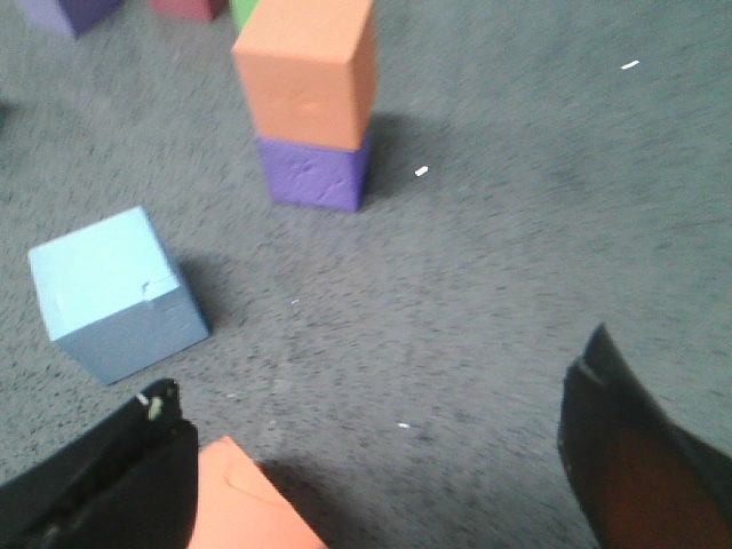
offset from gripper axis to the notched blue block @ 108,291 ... 0.130 metres to the left and 0.041 metres down.
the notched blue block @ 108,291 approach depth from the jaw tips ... 0.158 metres.
